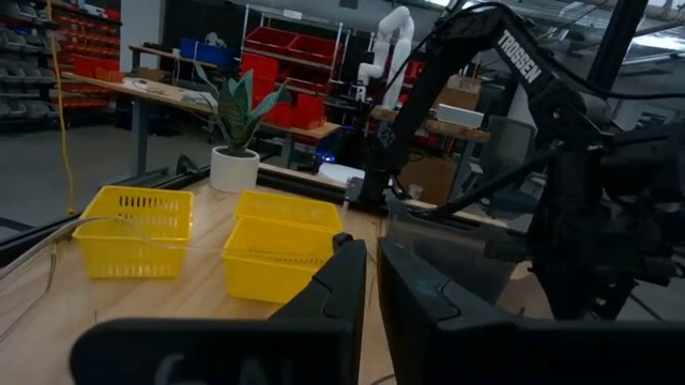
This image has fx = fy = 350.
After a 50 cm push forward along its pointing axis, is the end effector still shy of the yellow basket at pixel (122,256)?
Nope
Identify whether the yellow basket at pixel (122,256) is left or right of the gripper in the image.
Left for the yellow basket at pixel (122,256).
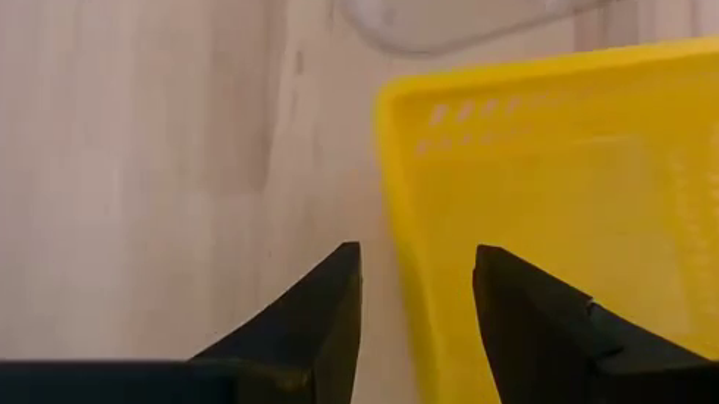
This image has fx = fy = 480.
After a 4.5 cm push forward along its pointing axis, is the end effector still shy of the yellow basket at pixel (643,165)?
Yep
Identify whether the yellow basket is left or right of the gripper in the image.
Right for the yellow basket.
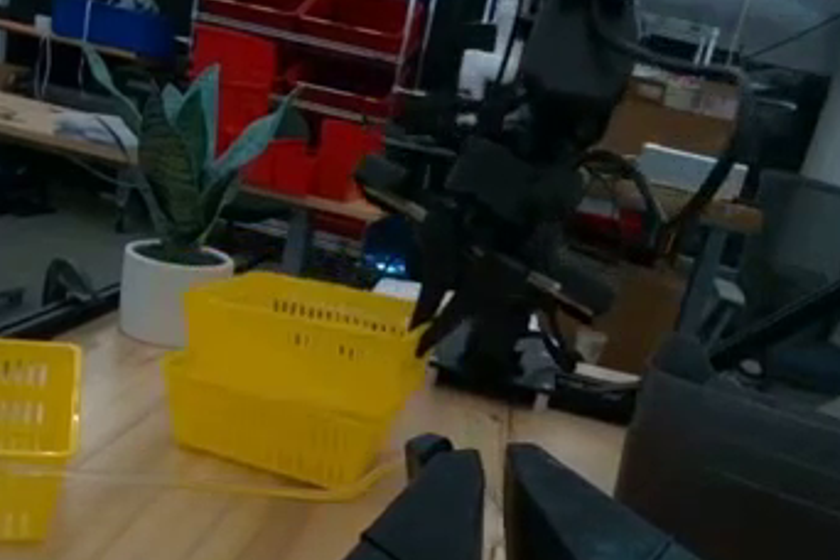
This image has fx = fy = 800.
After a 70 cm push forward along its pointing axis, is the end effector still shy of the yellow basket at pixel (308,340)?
Nope
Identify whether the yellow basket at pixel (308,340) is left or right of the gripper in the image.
Left for the yellow basket at pixel (308,340).
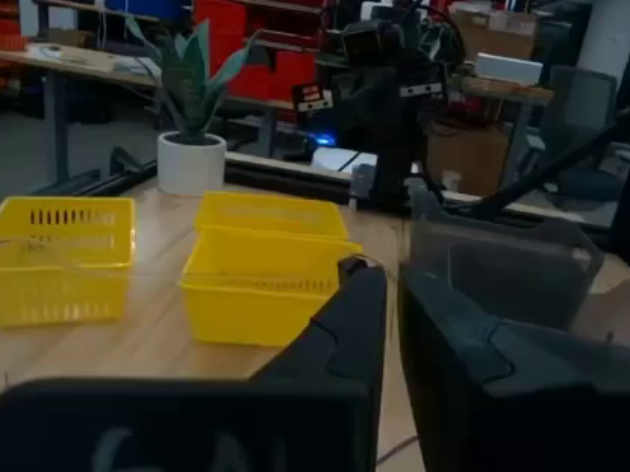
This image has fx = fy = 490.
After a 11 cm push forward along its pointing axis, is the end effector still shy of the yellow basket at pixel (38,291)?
Yep
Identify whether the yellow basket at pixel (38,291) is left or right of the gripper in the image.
Left for the yellow basket at pixel (38,291).
